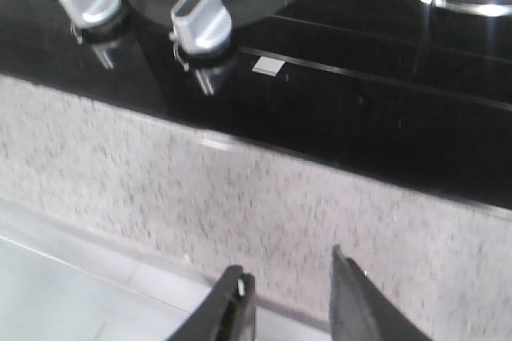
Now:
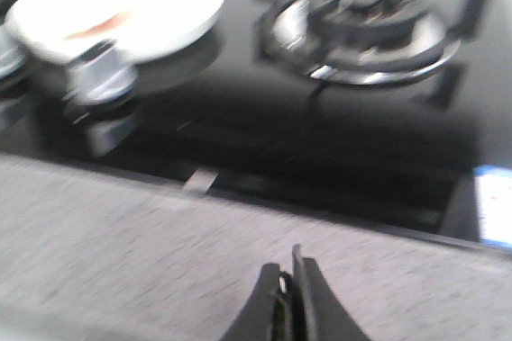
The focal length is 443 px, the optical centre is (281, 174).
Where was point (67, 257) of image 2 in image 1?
[196, 219]
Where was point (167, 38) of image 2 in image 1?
out of view
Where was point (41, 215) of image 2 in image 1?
[169, 173]
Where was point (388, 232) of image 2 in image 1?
[508, 215]
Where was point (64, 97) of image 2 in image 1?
[171, 35]
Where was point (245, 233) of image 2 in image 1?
[356, 205]
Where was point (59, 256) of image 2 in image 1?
[189, 217]
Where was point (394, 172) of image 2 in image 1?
out of view
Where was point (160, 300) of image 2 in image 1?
[280, 270]
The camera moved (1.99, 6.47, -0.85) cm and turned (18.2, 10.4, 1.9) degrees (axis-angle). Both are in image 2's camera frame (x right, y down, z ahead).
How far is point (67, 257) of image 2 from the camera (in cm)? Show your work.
In image 1: (196, 219)
Lens distortion: small
With the camera's turn undone = (196, 219) rotated by (-18.2, -10.4, -1.9) degrees = (100, 384)
Shift in y = 384 - 257 = 127 px
Pixels from centre = 384 - 174 = 210 px
Depth = (focal length * move down - pixels from centre * move ahead) / shift = (443 * 6.47 - 210 * (-0.85)) / 127 = (2866.21 - (-178.5)) / 127 = 3044.71 / 127 = 24.0 cm
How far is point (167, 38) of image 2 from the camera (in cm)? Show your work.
In image 1: out of view, so can't triangulate
Depth by eye: about 37.8 cm
